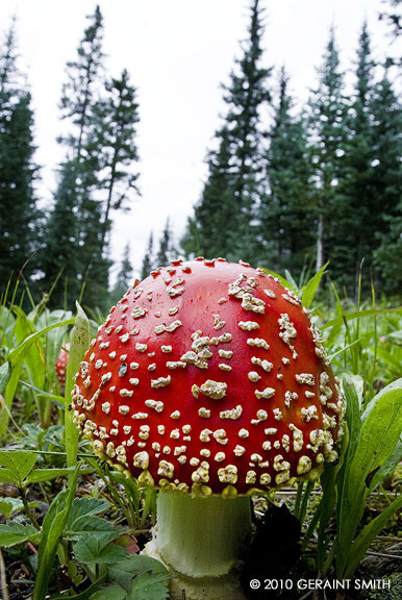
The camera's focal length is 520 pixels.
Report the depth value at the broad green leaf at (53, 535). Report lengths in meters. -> roughly 0.213m
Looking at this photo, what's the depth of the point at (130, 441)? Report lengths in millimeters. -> roughly 226mm
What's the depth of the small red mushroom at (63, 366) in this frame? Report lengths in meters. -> roughly 0.558m
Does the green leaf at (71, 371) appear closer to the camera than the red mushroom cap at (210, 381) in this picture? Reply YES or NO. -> NO
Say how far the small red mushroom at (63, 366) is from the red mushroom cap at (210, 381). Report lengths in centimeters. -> roughly 36.7cm
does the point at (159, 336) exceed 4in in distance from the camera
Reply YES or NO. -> YES
